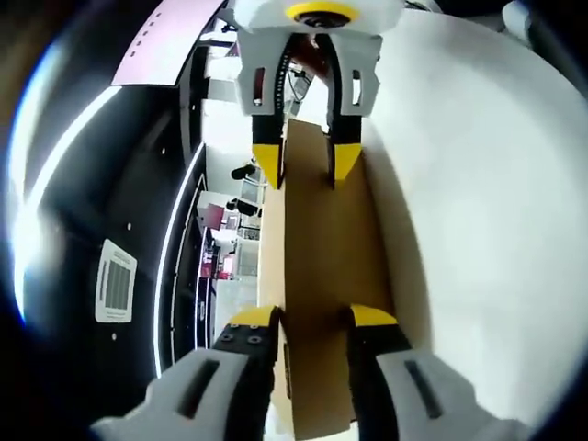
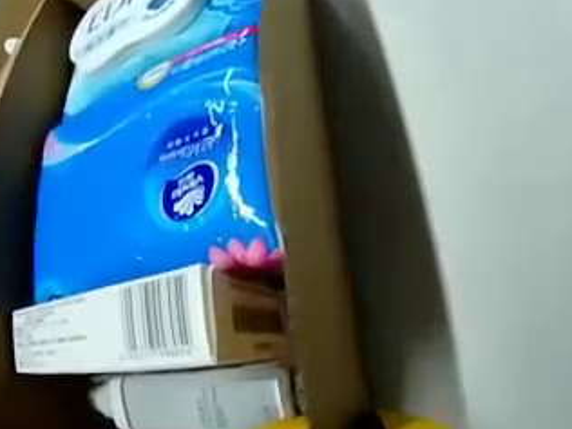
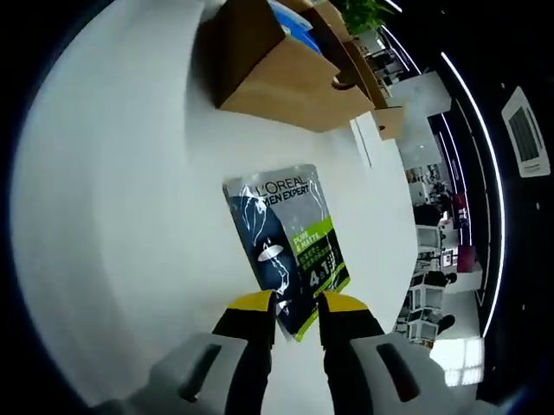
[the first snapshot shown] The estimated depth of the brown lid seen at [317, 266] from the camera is 0.13 m.
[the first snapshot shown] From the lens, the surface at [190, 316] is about 4.32 m away.
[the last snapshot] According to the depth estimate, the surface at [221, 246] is 0.13 m from the camera.
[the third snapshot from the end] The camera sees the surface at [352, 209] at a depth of 0.17 m.
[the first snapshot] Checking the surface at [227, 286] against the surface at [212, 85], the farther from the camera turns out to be the surface at [212, 85].
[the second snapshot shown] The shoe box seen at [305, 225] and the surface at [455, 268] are 0.08 m apart.
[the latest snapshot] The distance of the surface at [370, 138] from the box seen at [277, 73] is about 0.40 m.
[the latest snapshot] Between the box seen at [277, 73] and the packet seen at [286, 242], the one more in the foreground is the box.
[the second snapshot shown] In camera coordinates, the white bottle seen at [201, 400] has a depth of 0.13 m.
